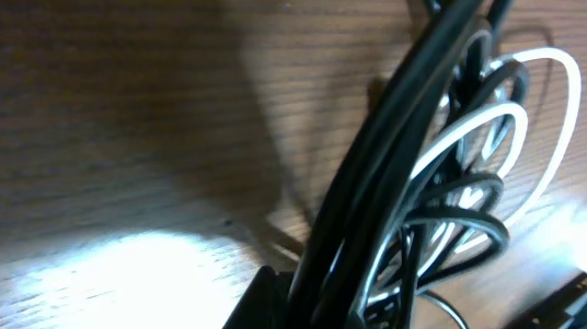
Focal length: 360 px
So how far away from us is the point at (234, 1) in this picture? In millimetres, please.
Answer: 69
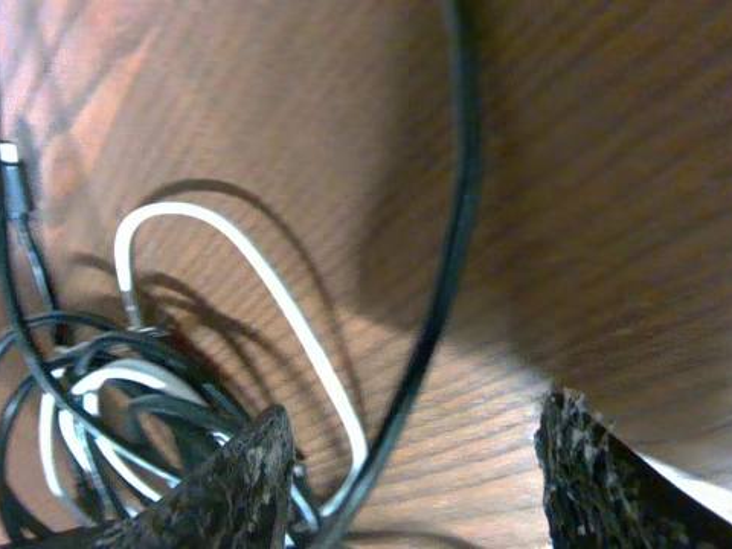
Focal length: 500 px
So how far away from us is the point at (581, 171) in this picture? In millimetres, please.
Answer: 81
